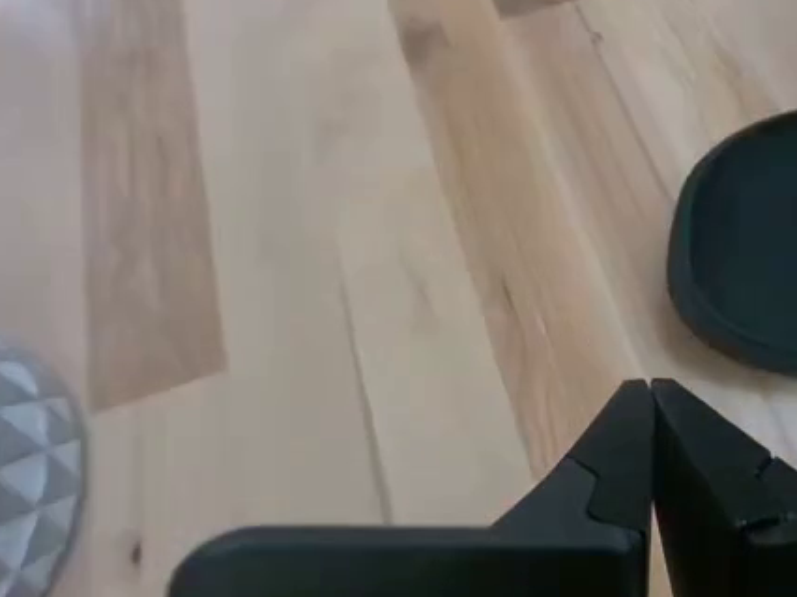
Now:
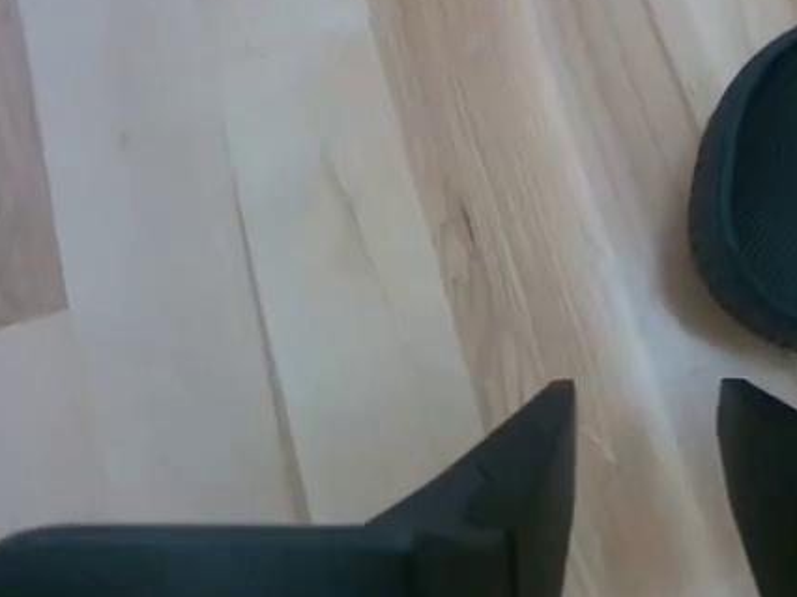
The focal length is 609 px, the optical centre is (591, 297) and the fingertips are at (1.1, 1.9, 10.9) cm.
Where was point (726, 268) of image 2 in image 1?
[694, 305]
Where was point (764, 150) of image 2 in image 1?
[715, 218]
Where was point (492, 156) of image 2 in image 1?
[525, 246]
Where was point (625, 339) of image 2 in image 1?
[629, 372]
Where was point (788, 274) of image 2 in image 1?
[741, 305]
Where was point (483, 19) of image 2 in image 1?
[514, 149]
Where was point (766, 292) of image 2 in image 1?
[730, 324]
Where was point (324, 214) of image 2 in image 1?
[403, 294]
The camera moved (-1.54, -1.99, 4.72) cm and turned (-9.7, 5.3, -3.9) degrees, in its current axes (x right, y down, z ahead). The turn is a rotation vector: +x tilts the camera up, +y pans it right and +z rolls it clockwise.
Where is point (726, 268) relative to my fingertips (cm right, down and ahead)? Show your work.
Same point in image 1: (694, 305)
Lens distortion: small
Without the rotation = (694, 305) rotated by (9.7, -5.3, 3.9) degrees = (640, 207)
Parallax in x = 640 - 726 = -86 px
Pixels from centre = 640 - 591 = 49 px
Depth = (focal length × move right - pixels from centre × move ahead) / parallax = (609 × (-1.54) - 49 × 4.72) / (-86) = (-937.86 - 231.28) / (-86) = -1169.14 / (-86) = 13.6 cm
Right of the camera = (x - centre x) × depth / focal length = (726 - 591) × 13.6 / 609 = 3.0 cm
Down from the camera = (y - centre y) × depth / focal length = (268 - 297) × 13.6 / 609 = -0.6 cm
From the fingertips = (right, down, depth) - fingertips = (3.0, -0.6, 13.6) - (1.1, 1.9, 10.9) = (1.9, -2.5, 2.7) cm
Between the fingers? no
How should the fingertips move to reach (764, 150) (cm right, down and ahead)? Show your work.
Same point in image 1: (715, 218)
Lens distortion: small
Without the rotation = (715, 218) rotated by (9.7, -5.3, 3.9) degrees = (669, 119)
Parallax in x = 669 - 764 = -95 px
Pixels from centre = 669 - 591 = 78 px
Depth = (focal length × move right - pixels from centre × move ahead) / parallax = (609 × (-1.54) - 78 × 4.72) / (-95) = (-937.86 - 368.16) / (-95) = -1306.02 / (-95) = 13.7 cm
Right of the camera = (x - centre x) × depth / focal length = (764 - 591) × 13.7 / 609 = 3.9 cm
Down from the camera = (y - centre y) × depth / focal length = (150 - 297) × 13.7 / 609 = -3.3 cm
From the fingertips = (right, down, depth) - fingertips = (3.9, -3.3, 13.7) - (1.1, 1.9, 10.9) = (2.8, -5.2, 2.8) cm
Between the fingers? no
